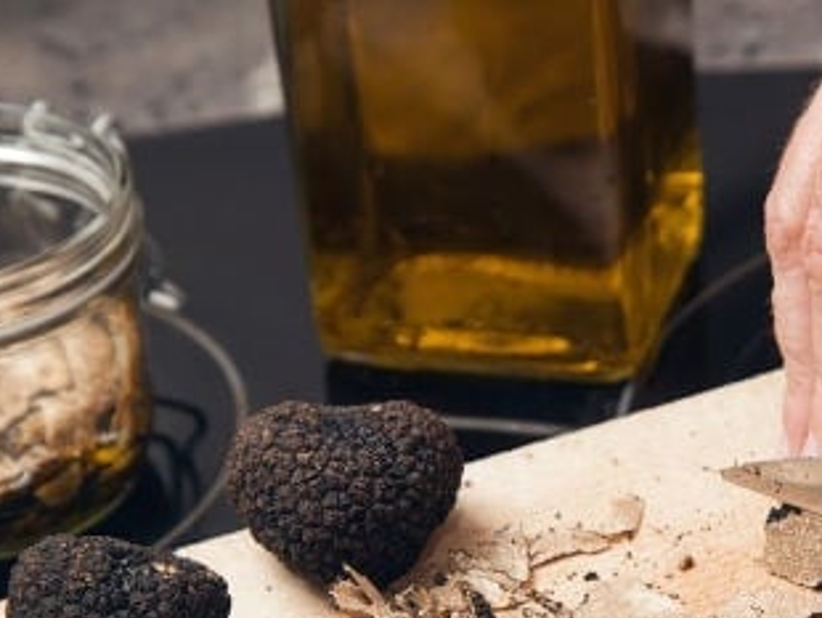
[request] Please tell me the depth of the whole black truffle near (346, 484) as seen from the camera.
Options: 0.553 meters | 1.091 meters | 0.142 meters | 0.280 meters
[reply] 0.553 meters
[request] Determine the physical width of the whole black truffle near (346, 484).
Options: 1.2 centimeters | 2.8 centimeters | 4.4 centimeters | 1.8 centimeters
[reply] 4.4 centimeters
